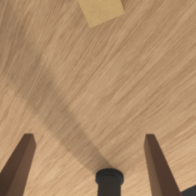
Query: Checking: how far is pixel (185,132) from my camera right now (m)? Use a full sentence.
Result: Pixel (185,132) is at a depth of 0.502 meters.
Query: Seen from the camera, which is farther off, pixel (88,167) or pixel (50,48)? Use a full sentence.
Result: Of pixel (88,167) and pixel (50,48), the one farther from the camera is pixel (88,167).
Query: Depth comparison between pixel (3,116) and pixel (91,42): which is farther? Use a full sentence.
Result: In terms of distance to the camera, between pixel (3,116) and pixel (91,42) the larger belongs to pixel (3,116).
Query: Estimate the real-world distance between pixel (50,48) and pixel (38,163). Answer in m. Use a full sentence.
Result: The estimated distance from pixel (38,163) to pixel (50,48) is 0.385 meters.
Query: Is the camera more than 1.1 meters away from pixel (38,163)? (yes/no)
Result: No
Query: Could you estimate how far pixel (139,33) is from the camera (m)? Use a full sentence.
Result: Seen from the camera, pixel (139,33) lies at a depth of 0.364 meters.
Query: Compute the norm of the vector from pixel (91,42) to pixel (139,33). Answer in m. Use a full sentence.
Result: Pixel (91,42) and pixel (139,33) are 0.085 meters apart.
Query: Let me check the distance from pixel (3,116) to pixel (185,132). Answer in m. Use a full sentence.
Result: The estimated distance from pixel (185,132) to pixel (3,116) is 0.444 meters.
